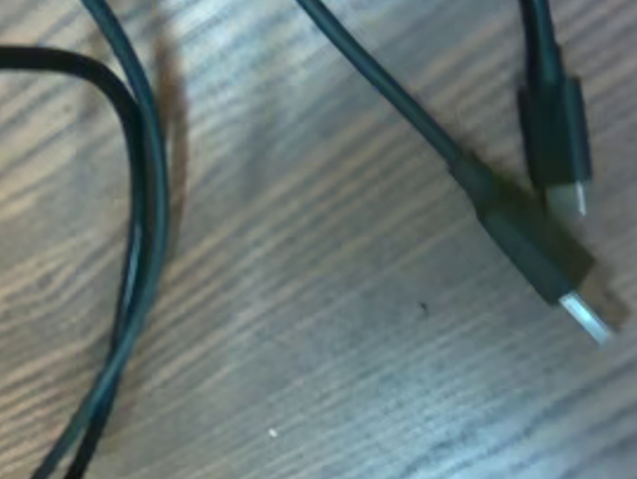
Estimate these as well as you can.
What's the distance to the spot at (420,423) from the camera position (cm)? Answer in JSON. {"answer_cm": 20.4}
please estimate depth for the spot at (320,100)
Measure in cm. Answer in JSON. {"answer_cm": 18.6}
how far is it the spot at (320,100) to the spot at (574,133)
Measure in cm. Answer in JSON. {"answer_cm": 5.4}
I want to know how far the spot at (406,155) is from the camera. Measure in cm. Answer in JSON. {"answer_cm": 18.8}
Which one is farther, camera-wise: the spot at (574,133) or the spot at (408,456)? Answer in JSON. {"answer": "spot at (408,456)"}
What depth does the camera see the spot at (58,36) at (cm)? Answer in JSON. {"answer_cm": 18.4}
